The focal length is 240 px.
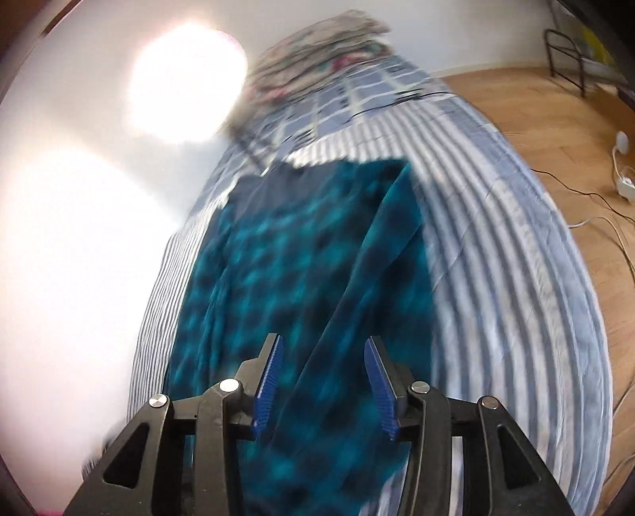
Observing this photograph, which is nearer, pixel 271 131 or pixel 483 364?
pixel 483 364

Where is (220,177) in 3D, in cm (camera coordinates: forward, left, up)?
(86.6, 39.0, 37.5)

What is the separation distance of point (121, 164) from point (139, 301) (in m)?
0.545

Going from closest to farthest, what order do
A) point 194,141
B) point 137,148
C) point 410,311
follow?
point 410,311, point 137,148, point 194,141

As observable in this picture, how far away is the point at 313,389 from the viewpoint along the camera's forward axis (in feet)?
0.762

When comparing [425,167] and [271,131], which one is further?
[271,131]

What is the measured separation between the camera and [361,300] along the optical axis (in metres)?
0.253

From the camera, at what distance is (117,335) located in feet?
1.874

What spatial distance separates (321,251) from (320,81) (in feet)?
3.179

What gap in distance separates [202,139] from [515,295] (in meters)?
1.395

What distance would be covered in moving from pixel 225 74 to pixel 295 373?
27.37 inches

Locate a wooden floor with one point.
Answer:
(556, 119)

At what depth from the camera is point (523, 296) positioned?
172mm

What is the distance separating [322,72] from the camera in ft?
2.653

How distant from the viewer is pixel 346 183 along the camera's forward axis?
14.43 inches

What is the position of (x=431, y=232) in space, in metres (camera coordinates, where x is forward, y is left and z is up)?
(0.256, -0.127, 0.045)

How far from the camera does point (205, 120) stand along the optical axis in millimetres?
551

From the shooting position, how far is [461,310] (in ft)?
0.666
